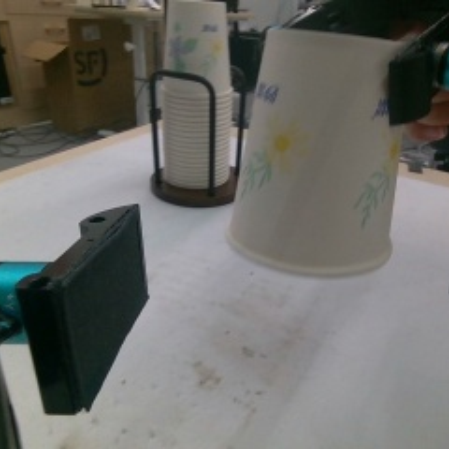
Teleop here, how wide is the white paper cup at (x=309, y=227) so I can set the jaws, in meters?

0.054

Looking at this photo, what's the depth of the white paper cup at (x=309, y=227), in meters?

0.141

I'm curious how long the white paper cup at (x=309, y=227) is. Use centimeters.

7.8

